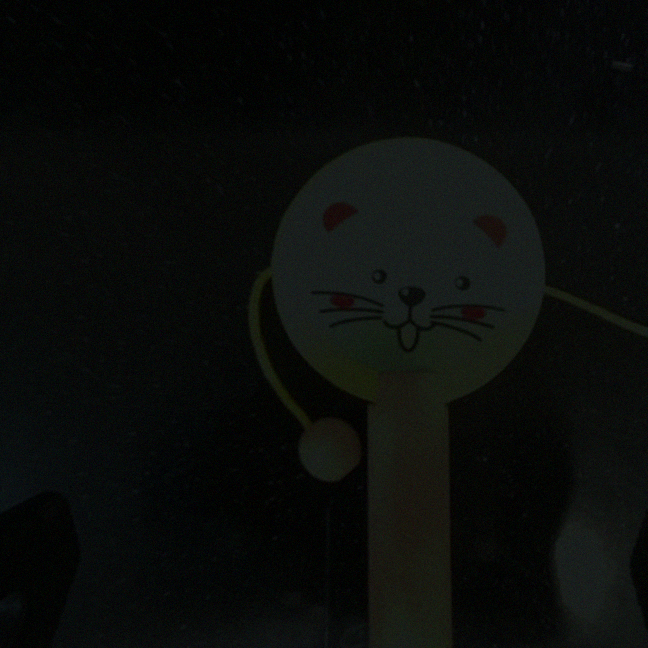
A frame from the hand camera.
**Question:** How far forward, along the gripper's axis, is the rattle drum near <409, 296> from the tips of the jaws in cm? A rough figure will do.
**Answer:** 2 cm.

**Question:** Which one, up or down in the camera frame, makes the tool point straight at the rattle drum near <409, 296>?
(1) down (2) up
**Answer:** 2

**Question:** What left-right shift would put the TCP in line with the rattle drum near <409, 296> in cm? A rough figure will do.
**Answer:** 1 cm to the right.

